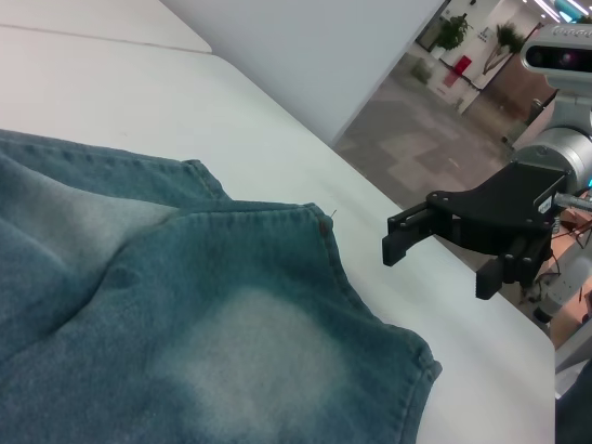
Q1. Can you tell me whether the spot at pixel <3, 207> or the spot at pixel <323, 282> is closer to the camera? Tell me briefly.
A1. I'd say the spot at pixel <3, 207>.

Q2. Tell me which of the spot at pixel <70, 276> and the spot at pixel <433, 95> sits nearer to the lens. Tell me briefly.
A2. The spot at pixel <70, 276>, I think.

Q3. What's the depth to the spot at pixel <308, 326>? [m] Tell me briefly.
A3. Estimated at 0.464 m.

